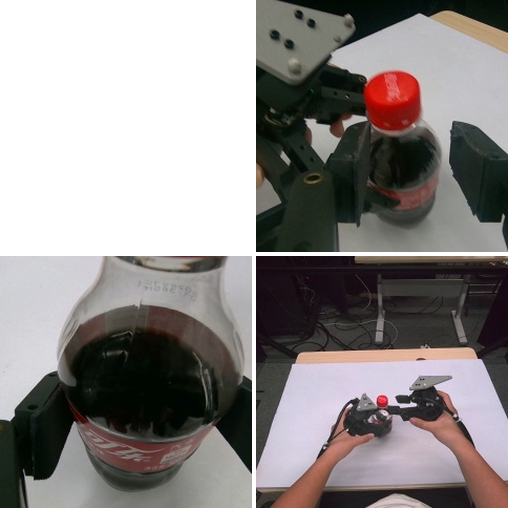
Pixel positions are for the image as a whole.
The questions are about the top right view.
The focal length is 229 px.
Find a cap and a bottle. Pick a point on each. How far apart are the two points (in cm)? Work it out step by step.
Cap: at (392, 99), depth ≈ 11.8 cm
Bottle: at (403, 152), depth ≈ 13.7 cm
Difference across the image ≈ 3.1 cm
Depth difference = 13.7 - 11.8 = 1.9 cm
Total distance = √(difference across the image² + depth difference²) = √(3.1² + 1.9²) = 3.6 cm
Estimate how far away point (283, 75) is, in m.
0.10
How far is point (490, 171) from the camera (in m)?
0.07
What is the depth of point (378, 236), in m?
0.24
